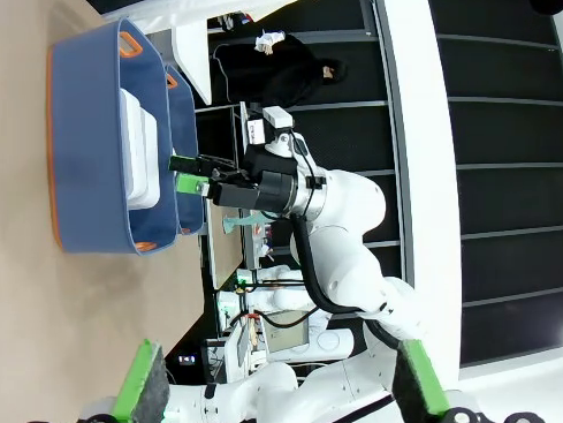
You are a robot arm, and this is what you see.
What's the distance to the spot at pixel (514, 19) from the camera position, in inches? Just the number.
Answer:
163.3
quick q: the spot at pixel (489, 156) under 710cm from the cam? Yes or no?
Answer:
Yes.
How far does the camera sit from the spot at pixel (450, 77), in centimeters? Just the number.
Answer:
427.9
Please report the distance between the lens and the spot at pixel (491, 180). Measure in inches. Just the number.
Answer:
166.6
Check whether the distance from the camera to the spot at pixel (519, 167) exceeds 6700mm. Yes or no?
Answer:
No.
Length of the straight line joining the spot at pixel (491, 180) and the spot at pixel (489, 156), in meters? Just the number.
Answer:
0.270
